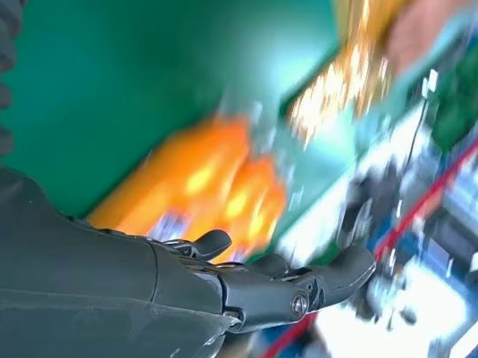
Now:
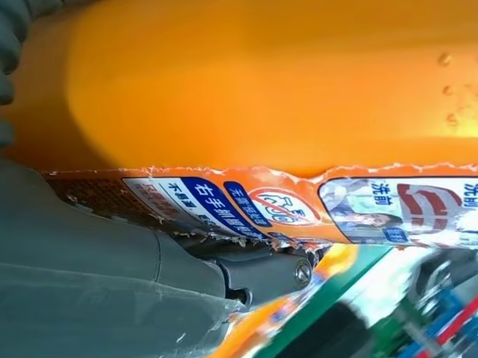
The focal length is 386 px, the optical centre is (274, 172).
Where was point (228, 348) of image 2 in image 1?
hidden
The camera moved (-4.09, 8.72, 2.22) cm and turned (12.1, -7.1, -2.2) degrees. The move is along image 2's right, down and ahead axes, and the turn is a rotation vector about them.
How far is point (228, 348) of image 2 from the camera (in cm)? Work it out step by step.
Match in image 1: hidden, so can't triangulate
Depth ≈ 42.1 cm
